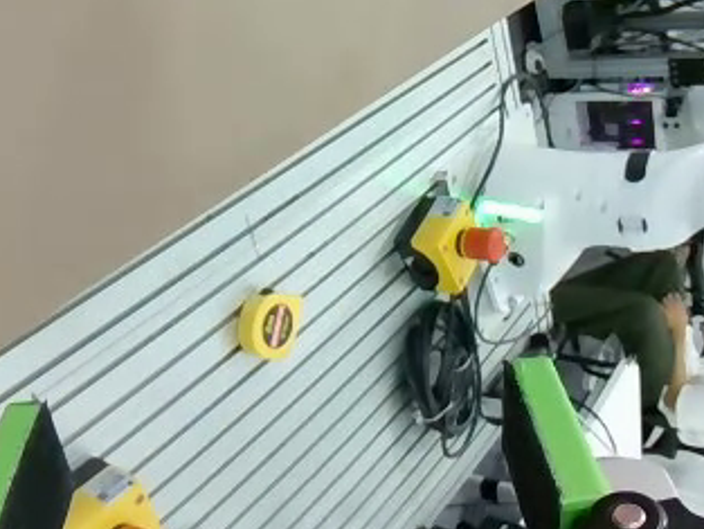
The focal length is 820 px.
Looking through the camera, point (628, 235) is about 0.919 meters away.
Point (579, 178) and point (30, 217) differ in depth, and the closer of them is point (30, 217).
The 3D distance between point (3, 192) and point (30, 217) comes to 0.020 meters.
